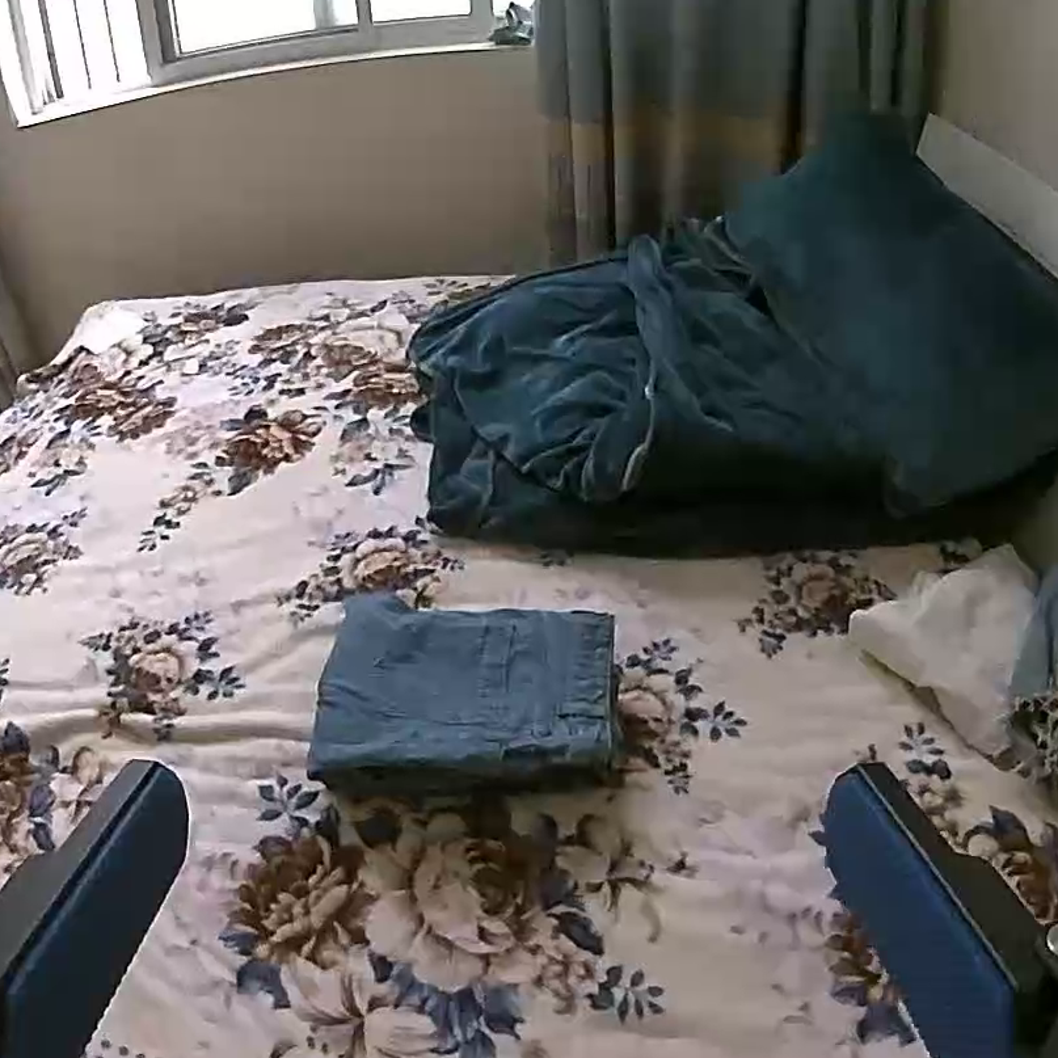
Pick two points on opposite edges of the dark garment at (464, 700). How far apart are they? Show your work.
True size ≈ 30.1 cm
Opposite edges: (319, 689), (613, 713)
Size in pixels = √((613 - 319)² + (713 - 689)²) = 295 px
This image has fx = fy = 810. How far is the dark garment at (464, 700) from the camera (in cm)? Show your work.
Depth = focal length × true size / size in pixels = 810 × 30.1 / 295 = 82.6 cm
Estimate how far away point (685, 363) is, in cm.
105.5
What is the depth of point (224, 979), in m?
0.649
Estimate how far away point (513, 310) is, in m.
1.254
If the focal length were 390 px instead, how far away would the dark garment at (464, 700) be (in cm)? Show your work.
Depth = focal length × true size / size in pixels = 390 × 30.1 / 295 = 39.8 cm
